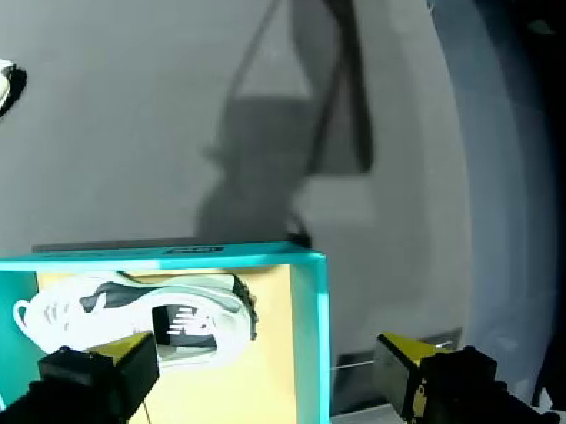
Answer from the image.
distance camera point column 362, row 346

Around 37 cm.

Please verify whether the lens is less than 10 cm from point column 103, row 217. Yes or no?

No

Which is the far one, point column 450, row 54 or point column 289, row 311?

Point column 450, row 54, it's more distant.

Looking at this photo, what's the depth of point column 260, row 326?

Depth: 35 cm.

